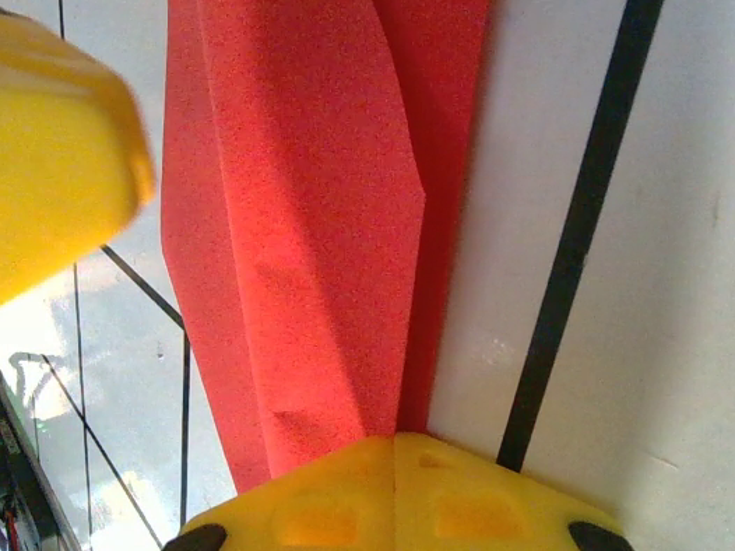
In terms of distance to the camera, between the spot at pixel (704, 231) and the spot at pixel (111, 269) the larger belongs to the spot at pixel (111, 269).
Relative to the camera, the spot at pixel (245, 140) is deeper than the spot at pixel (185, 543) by 3.6 cm.
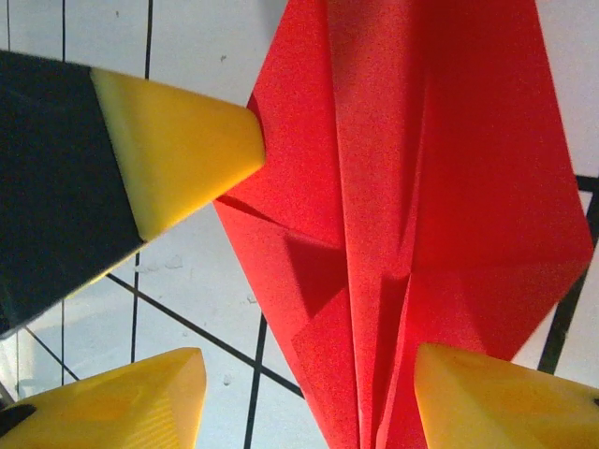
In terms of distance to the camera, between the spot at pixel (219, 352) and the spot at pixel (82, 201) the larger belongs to the spot at pixel (219, 352).
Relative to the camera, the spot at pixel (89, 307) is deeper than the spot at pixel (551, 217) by 16.5 cm.
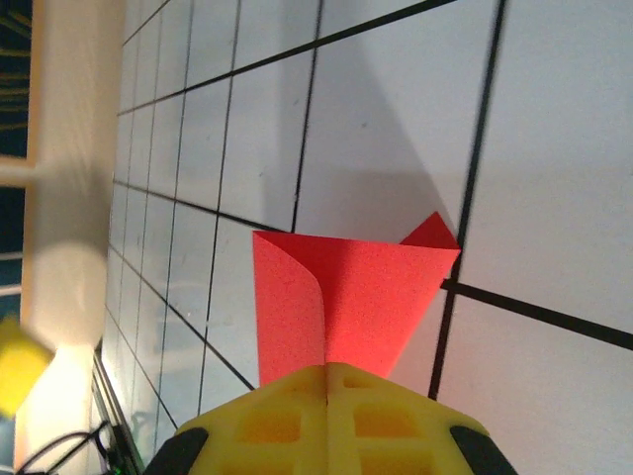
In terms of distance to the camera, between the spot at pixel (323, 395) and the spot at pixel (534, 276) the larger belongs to the spot at pixel (534, 276).
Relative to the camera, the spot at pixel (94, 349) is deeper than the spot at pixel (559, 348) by 59.4 cm.
